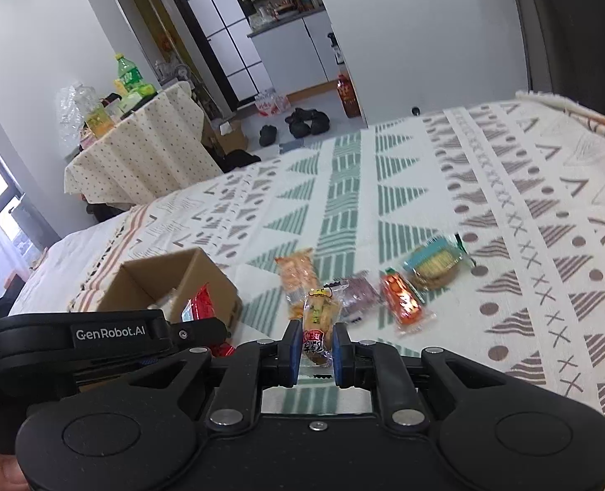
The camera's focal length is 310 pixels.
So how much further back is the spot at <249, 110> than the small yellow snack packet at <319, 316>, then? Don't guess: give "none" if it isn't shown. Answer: Close to 279.9 cm.
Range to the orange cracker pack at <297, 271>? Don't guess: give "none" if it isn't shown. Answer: Approximately 33.5 cm.
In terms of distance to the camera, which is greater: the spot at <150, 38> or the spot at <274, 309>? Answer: The spot at <150, 38> is farther.
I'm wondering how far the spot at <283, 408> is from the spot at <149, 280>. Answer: I'd say 23.6 cm.
